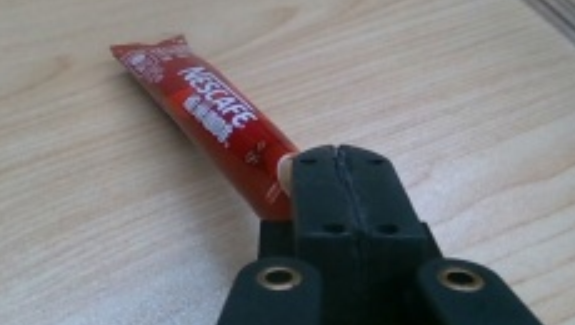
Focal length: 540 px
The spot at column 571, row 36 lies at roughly 234 millimetres from the camera.
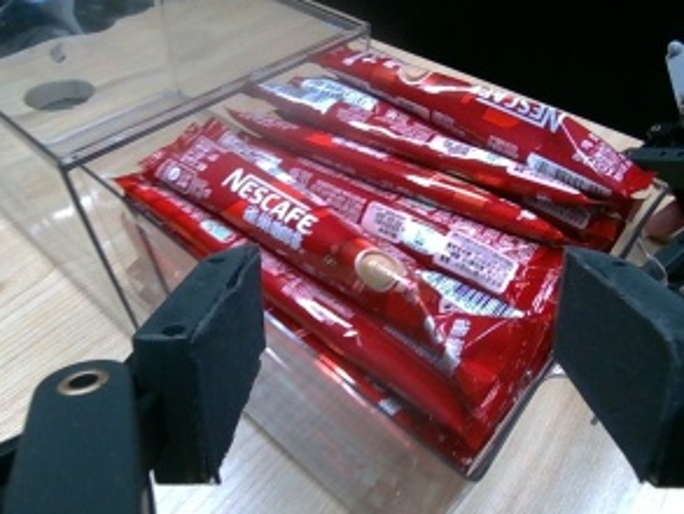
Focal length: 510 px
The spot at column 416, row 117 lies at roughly 208 millimetres from the camera.
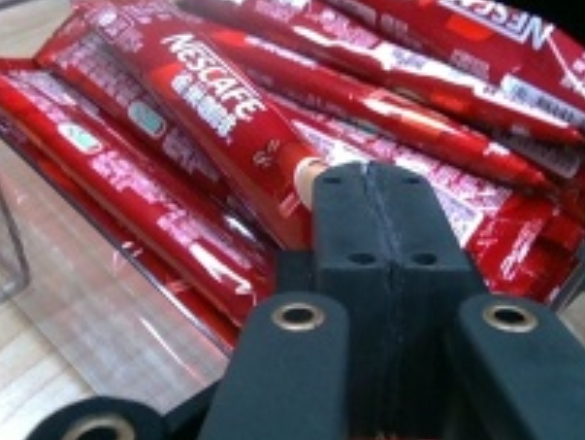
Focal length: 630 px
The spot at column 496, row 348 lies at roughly 68 millimetres from the camera.
